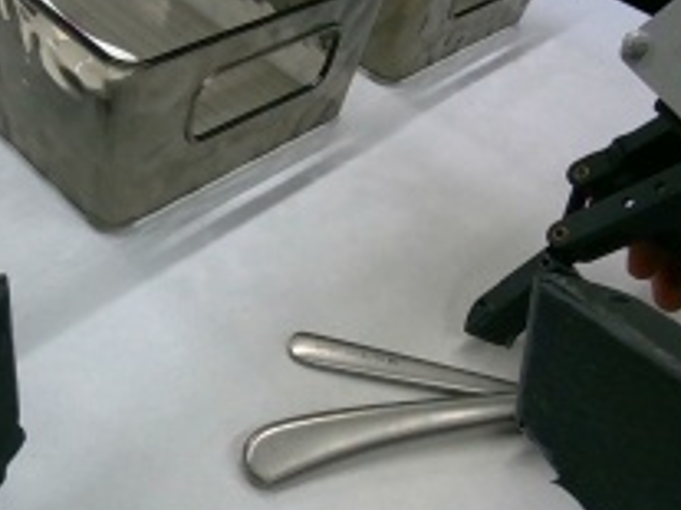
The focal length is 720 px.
Operator: is the point at (106, 106) more distant from the lens than the point at (616, 491)
(yes/no)
Robot: yes
Operator: distance the point at (179, 129) and the point at (106, 106)
Measure in cm. No need to be exact.
Robot: approximately 4 cm
Operator: In terms of distance to the camera, which is greater: the point at (646, 389) or the point at (156, 429)?
Robot: the point at (156, 429)
Operator: How far is the point at (47, 166) from where the picture was taken in cm? No need to be exact.
Robot: approximately 27 cm
Operator: Checking: how far is the point at (179, 129) from my camera right now in cm? No need to be exact.
Robot: approximately 25 cm
